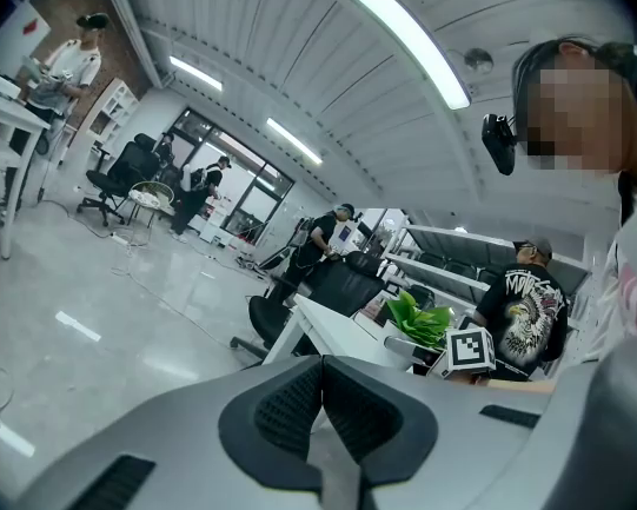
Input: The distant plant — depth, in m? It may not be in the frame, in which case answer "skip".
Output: 0.34 m
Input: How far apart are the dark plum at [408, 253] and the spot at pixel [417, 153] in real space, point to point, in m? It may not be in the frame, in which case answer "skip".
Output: skip
